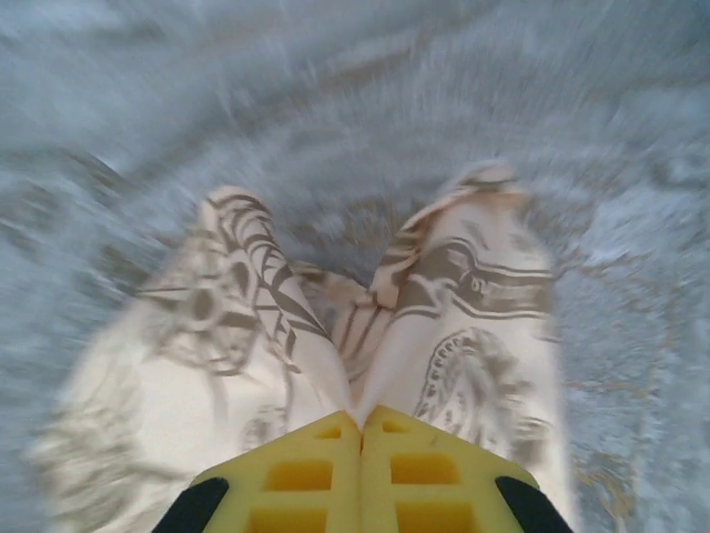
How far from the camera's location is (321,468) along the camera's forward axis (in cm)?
7.1

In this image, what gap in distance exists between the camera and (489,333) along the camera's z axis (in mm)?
201

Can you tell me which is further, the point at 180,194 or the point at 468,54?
the point at 180,194

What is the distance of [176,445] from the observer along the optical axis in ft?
0.768

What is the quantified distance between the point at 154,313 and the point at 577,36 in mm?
264

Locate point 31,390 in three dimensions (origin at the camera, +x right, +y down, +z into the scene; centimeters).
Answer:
(-19.9, 7.5, 26.2)

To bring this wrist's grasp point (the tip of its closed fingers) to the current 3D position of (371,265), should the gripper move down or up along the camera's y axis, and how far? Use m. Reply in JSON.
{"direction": "up", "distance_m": 0.036}

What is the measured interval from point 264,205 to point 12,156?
17.6 centimetres

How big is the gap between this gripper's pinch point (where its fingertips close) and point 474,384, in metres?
0.116

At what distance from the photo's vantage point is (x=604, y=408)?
0.199 metres

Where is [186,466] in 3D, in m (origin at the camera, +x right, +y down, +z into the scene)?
(-0.092, 0.108, 0.232)

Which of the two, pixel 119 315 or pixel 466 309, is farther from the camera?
pixel 119 315

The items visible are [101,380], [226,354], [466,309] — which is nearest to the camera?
[466,309]

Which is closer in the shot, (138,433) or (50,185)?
(138,433)

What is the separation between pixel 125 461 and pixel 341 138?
217mm

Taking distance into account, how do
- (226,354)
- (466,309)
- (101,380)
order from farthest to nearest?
(101,380)
(226,354)
(466,309)

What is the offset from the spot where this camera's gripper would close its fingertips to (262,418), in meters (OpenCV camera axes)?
(-0.050, 0.042, 0.129)

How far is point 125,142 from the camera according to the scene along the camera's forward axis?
256 millimetres

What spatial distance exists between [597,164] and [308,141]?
144 mm

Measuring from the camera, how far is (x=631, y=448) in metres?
0.196

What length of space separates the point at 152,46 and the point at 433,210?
0.195m

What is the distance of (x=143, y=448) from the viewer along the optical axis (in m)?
0.240

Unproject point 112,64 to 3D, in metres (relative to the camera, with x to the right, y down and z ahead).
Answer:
(-0.148, -0.122, 0.260)

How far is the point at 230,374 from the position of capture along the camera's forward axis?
0.743 ft

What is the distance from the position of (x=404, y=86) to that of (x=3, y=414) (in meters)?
0.309

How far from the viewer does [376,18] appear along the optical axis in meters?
0.228

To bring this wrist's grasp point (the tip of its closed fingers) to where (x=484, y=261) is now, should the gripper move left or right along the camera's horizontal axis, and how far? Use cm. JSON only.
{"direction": "right", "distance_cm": 5.9}
